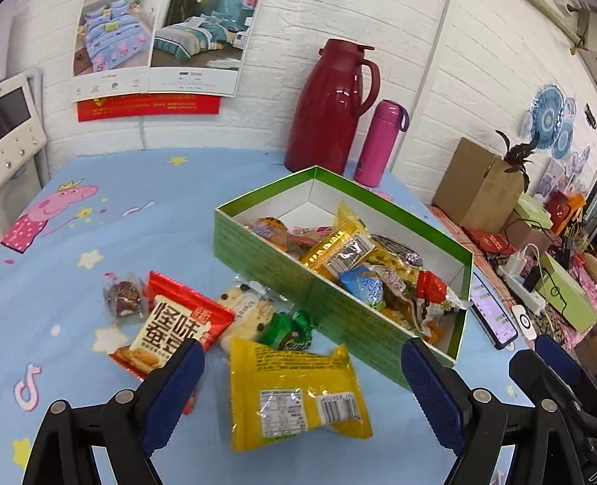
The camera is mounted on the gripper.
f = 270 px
Q: i need the depth for the yellow barcoded packet at <340, 250>
Reply in plain English.
A: The camera is 25.3 centimeters from the yellow barcoded packet at <340, 250>.
Q: How far does the camera sit from the green-wrapped sweet at <290, 330>? Reply in plain English.
A: It's roughly 21.8 centimeters from the lens.
Q: Find the depth of the red-and-white packet at <434, 293>. Reply in plain English.
A: Roughly 24.9 centimeters.
Q: The pale spotted packet at <245, 304> closer than 60 centimeters to the lens? Answer yes or no.
A: yes
Q: What's the camera depth reading for the green box at <266, 256>? Reply in plain English.
A: Close to 25.5 centimeters.
Q: What's the range from the camera to the red biscuit packet at <171, 324>? Reply in plain English.
A: 19.2 centimeters from the camera.
